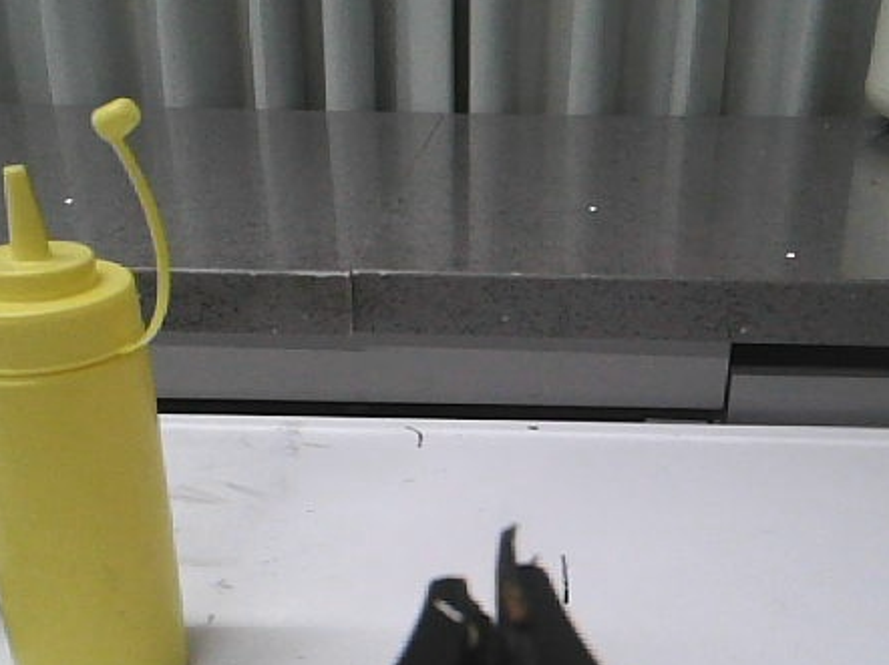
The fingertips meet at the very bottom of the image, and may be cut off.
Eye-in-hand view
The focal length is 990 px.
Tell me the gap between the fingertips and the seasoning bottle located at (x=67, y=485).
Estimated at 24.9 centimetres.

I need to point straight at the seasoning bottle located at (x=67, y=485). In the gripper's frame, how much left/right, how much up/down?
It's 13.7 centimetres to the left and 7.6 centimetres down in the gripper's frame.

